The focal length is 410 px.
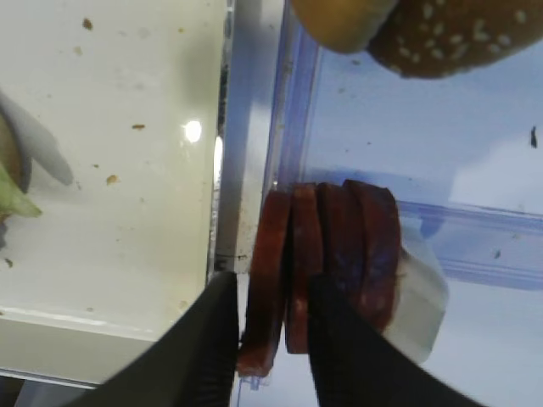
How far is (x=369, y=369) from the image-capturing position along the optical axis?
0.072m

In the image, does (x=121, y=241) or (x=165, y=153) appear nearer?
(x=165, y=153)

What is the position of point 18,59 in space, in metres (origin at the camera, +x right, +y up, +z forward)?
(-0.102, 0.052, 0.166)

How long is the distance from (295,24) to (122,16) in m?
0.065

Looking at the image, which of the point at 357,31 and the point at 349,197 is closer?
the point at 357,31

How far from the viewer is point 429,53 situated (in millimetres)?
95

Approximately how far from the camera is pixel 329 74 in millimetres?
162

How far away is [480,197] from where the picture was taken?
0.179 meters

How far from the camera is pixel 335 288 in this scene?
0.344ft

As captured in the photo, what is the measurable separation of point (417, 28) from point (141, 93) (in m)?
0.115

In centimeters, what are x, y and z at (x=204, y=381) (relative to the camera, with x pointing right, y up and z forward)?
(-1.2, -3.4, 7.4)

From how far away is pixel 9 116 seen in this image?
0.176m

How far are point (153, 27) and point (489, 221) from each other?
16.1cm

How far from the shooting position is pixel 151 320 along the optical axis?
0.218 meters

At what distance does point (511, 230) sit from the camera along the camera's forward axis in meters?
0.185

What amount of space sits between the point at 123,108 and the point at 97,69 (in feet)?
0.057
